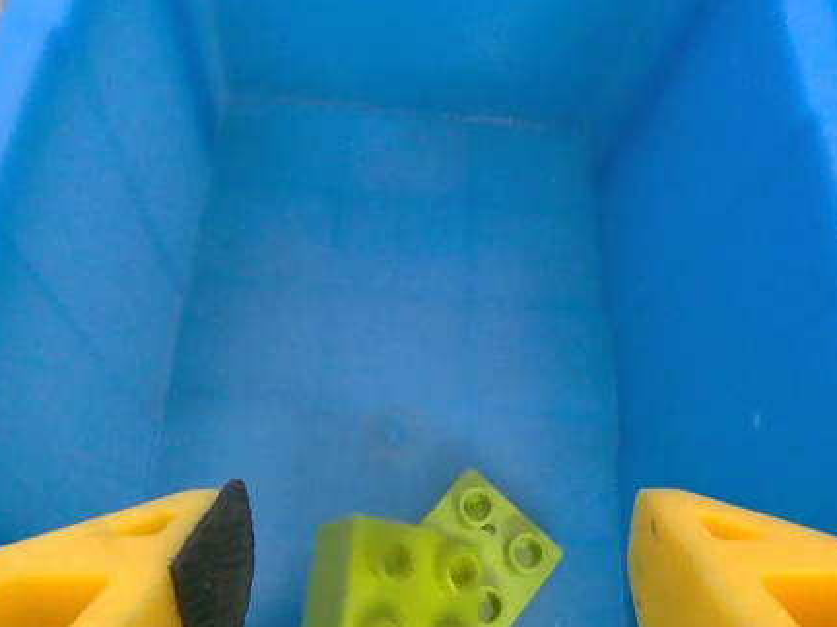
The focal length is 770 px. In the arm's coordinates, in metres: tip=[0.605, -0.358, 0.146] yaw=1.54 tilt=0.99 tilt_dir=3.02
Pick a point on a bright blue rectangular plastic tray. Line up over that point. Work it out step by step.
Bright blue rectangular plastic tray: pixel (86, 187)
Spot straight below the gripper: (386, 597)
Gap right in the picture ≈ -0.063 m
Gap up in the picture ≈ 0.065 m
Picture right, in the arm's axes = (cos(yaw), sin(yaw)) = (cos(1.54), sin(1.54)) = (0.031, 1.000)
Picture up, in the arm's axes = (-sin(yaw), cos(yaw)) = (-1.000, 0.031)
Move = gap right · picture right + gap up · picture up = -0.063 · (0.031, 1.000) + 0.065 · (-1.000, 0.031) = (-0.067, -0.061) m
Goal = tip + move = (0.605, -0.358) + (-0.067, -0.061) = (0.538, -0.419) m
Distance to move = √((-0.067)² + (-0.061)²) = 0.091 m
Lined up before moving (within 0.02 m)? 0.091 ≥ 0.02, so no
